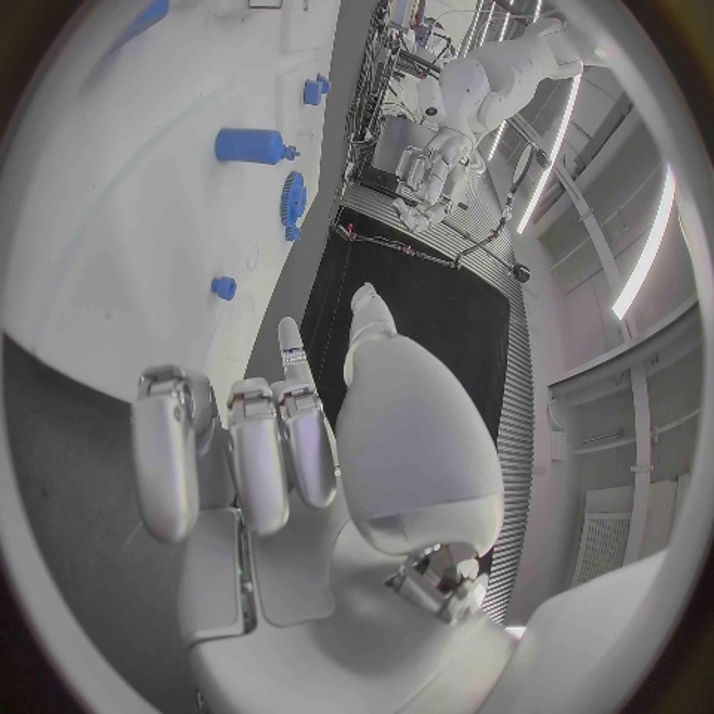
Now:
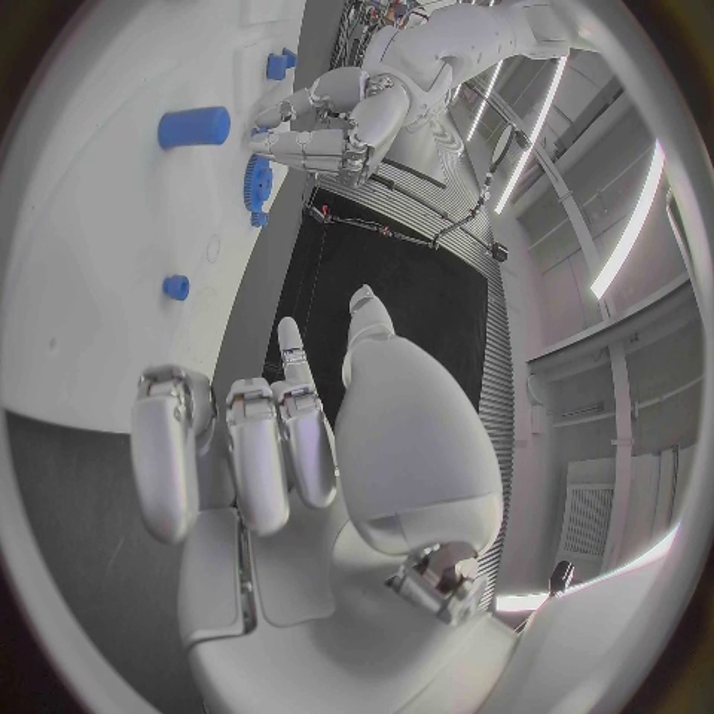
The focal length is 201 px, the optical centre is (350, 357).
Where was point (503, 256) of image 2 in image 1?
[525, 277]
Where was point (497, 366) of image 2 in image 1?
[518, 390]
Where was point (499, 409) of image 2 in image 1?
[519, 434]
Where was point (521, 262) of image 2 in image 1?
[543, 283]
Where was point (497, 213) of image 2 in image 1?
[519, 233]
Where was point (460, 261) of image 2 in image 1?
[482, 281]
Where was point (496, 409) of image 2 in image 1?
[516, 434]
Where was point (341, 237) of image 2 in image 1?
[365, 255]
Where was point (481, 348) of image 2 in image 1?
[501, 371]
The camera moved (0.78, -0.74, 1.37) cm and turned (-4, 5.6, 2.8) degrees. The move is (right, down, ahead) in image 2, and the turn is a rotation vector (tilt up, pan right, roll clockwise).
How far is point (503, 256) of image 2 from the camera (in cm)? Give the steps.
Same point in image 1: (525, 277)
Lens distortion: too large to triangulate
Depth ≈ 88.9 cm
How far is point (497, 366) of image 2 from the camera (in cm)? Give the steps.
Same point in image 1: (518, 390)
Lens distortion: too large to triangulate
Depth ≈ 131.9 cm
